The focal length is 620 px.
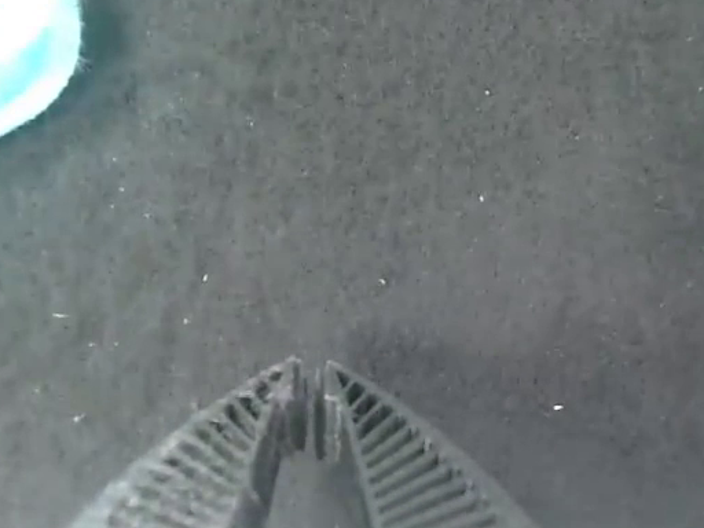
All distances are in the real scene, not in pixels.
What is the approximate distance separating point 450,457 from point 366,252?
0.235 ft

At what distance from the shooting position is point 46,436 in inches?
6.17

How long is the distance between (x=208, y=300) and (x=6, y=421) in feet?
0.193

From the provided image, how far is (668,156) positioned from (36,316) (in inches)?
6.61

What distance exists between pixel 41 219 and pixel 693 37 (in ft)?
0.582

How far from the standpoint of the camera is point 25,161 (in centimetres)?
16.7

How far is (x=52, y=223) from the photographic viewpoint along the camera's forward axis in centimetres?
16.5

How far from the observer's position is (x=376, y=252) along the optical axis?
0.160 m

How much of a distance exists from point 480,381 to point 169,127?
0.105 meters

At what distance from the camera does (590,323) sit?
15.5cm

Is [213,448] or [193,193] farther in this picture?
[193,193]

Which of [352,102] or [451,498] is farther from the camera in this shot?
[352,102]

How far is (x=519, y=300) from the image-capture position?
157 mm

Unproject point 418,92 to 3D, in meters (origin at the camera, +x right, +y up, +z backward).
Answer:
(0.018, 0.045, -0.166)

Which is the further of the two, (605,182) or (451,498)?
(605,182)

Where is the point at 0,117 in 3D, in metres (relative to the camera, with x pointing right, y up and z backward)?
(-0.091, 0.038, -0.166)

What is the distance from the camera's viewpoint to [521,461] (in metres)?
0.151

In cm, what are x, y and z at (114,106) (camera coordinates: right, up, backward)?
(-6.3, 4.2, -16.8)

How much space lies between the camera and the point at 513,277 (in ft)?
0.518

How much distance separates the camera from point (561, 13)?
0.167 metres

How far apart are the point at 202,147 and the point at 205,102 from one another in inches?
0.48
